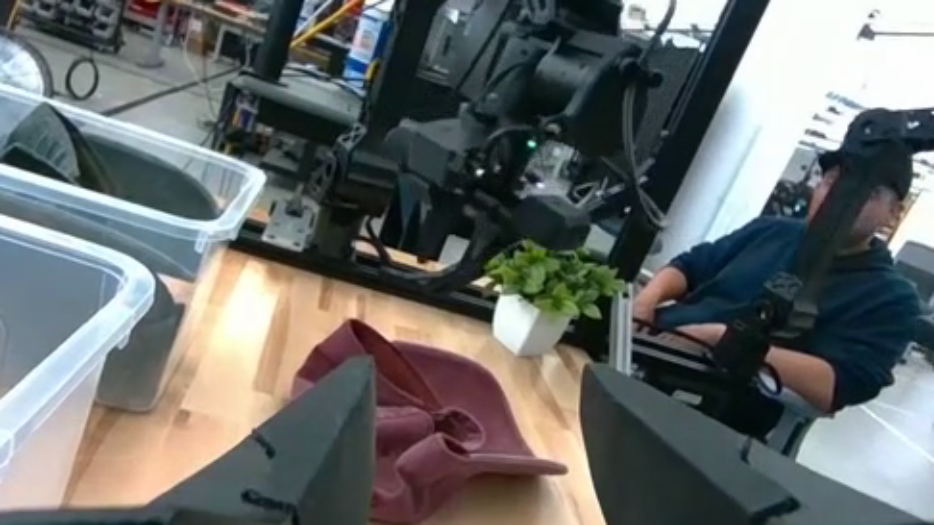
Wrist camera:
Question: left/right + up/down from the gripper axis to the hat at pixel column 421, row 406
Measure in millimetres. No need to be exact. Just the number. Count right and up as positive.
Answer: [-18, -214]

